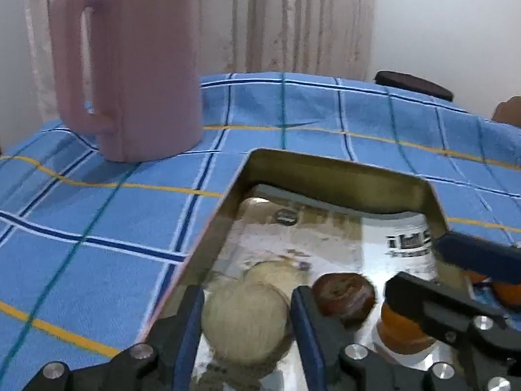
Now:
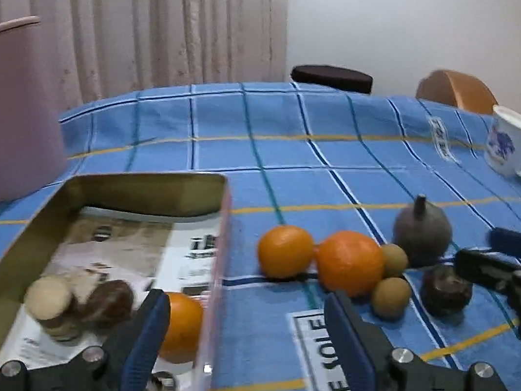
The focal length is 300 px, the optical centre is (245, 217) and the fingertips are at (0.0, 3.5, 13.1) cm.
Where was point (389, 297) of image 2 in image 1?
out of view
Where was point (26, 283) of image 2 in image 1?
[205, 263]
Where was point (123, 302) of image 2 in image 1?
[372, 297]
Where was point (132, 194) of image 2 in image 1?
[323, 181]
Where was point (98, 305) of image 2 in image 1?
[348, 298]
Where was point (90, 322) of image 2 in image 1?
[339, 318]
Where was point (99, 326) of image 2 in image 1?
[345, 323]
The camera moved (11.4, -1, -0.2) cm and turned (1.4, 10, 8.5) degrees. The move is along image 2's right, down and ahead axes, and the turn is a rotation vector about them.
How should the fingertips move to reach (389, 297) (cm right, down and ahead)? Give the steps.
Match in image 1: out of view, so can't triangulate
Depth by eye ≈ 16.5 cm
Right of the camera ≈ 8.9 cm
Down from the camera ≈ 4.9 cm
Offset = (right, down, depth) - fingertips = (8.9, 4.9, 16.5) - (0.0, 3.5, 13.1) = (8.9, 1.4, 3.4) cm
Between the fingers? no
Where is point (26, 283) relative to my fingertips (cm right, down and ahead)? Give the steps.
Match in image 1: (205, 263)
Lens distortion: too large to triangulate
Depth by eye ≈ 17.7 cm
Right of the camera ≈ -16.4 cm
Down from the camera ≈ 4.9 cm
Offset = (right, down, depth) - fingertips = (-16.4, 4.9, 17.7) - (0.0, 3.5, 13.1) = (-16.4, 1.4, 4.6) cm
Between the fingers? no
